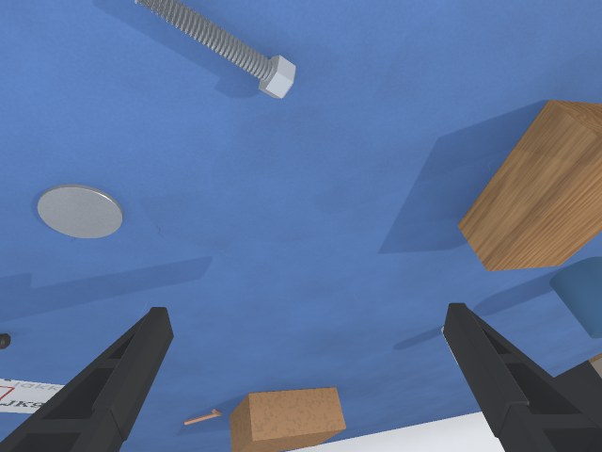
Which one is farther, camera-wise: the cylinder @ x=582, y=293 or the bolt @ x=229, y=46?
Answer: The cylinder.
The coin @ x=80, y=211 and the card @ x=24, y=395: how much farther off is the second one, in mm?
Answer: Approximately 104 millimetres.
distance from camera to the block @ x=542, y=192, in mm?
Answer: Approximately 127 millimetres.
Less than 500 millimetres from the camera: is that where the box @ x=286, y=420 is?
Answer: Yep.
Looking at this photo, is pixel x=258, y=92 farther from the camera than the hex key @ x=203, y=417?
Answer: Nope.
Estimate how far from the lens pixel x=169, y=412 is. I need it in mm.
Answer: Approximately 308 millimetres.
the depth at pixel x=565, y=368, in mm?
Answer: Approximately 504 millimetres.
